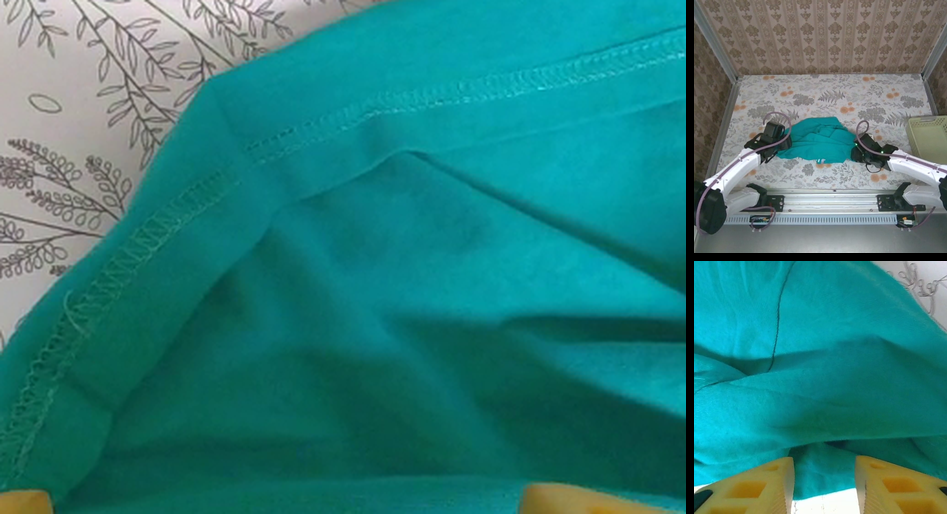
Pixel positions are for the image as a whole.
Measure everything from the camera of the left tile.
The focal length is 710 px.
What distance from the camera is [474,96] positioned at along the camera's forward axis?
179mm

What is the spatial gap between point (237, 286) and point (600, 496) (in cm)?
9.7

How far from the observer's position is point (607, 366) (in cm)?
17.5

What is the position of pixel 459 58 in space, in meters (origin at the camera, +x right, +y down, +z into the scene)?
(0.028, -0.048, 0.178)

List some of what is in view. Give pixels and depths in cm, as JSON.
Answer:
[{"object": "stitched hem", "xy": [231, 167], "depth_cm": 15.8}]

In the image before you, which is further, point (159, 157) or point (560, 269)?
point (560, 269)

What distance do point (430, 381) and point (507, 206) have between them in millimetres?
48

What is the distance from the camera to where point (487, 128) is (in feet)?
0.59

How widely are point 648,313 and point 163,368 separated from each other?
0.12m

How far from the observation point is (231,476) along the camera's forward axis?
160 millimetres

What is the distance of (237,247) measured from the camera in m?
0.16

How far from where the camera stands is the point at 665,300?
0.603 ft

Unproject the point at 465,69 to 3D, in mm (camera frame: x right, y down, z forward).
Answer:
(30, -46, 179)

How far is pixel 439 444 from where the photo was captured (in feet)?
0.56

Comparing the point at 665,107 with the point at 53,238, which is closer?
the point at 53,238

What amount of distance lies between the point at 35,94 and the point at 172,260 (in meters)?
0.06

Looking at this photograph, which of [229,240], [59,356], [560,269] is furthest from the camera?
[560,269]

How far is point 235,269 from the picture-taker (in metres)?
0.17
